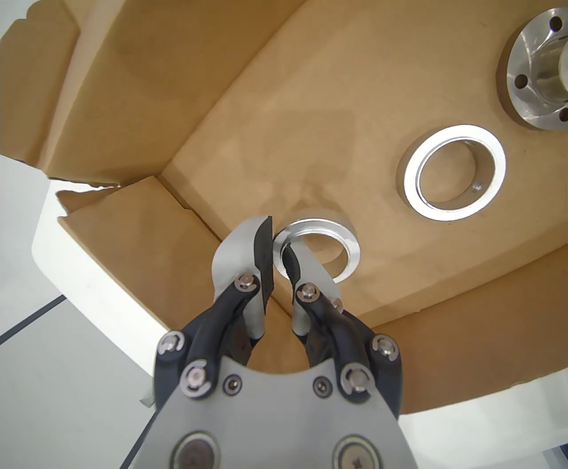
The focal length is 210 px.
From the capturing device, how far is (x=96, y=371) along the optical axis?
453 millimetres

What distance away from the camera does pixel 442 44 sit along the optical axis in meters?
0.09

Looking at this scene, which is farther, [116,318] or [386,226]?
[116,318]

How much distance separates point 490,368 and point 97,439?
2.195 feet

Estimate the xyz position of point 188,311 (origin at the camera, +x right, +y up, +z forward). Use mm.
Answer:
(-57, -48, 136)

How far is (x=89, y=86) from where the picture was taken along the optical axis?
0.08m

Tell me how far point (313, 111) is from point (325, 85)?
0.045 ft

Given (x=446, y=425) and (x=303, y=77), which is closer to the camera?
(x=303, y=77)

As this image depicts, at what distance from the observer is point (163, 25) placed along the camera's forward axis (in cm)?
7.9

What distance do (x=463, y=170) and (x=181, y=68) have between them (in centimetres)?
15.8

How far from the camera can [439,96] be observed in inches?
4.01

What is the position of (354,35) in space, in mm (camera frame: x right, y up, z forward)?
(39, 102, 101)

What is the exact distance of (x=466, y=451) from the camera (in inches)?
8.68

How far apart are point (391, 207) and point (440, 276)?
0.06 m

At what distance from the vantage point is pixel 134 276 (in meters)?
0.12

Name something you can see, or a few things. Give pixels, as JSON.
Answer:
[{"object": "metal ring", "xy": [320, 226]}, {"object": "flanged hub", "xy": [538, 75]}]

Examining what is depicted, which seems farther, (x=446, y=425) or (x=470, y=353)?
(x=446, y=425)

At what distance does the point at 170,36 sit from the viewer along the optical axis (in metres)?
0.08
